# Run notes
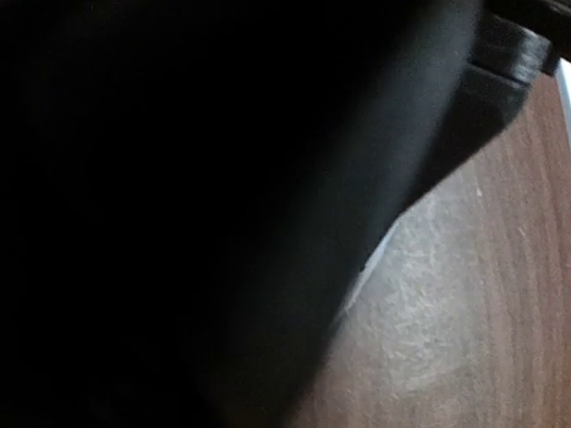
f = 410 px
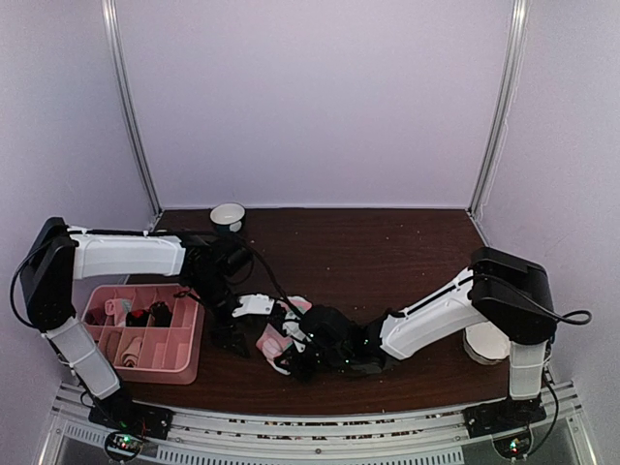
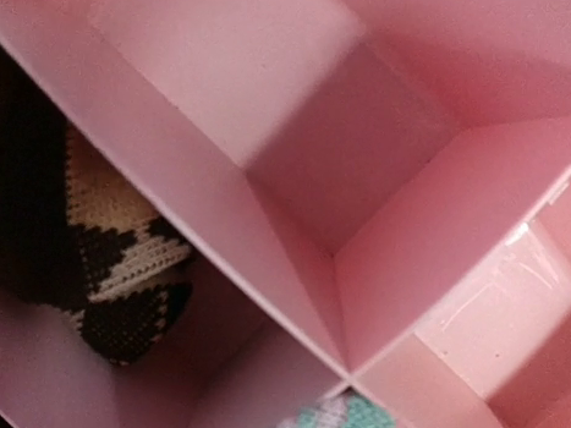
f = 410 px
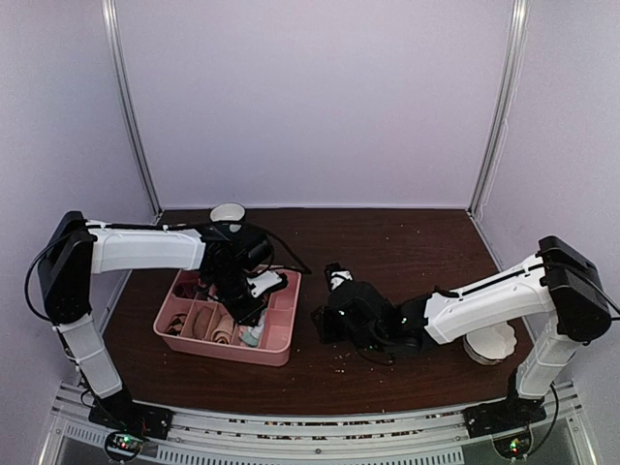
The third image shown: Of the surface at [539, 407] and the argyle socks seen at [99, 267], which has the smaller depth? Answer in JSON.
{"answer": "argyle socks seen at [99, 267]"}
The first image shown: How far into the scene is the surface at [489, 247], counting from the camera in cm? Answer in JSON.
{"answer_cm": 15.2}
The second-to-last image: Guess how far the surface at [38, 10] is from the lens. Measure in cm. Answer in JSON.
{"answer_cm": 7.9}
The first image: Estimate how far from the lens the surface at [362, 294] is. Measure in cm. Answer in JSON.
{"answer_cm": 14.7}
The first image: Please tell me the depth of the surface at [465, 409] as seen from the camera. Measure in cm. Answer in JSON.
{"answer_cm": 14.7}
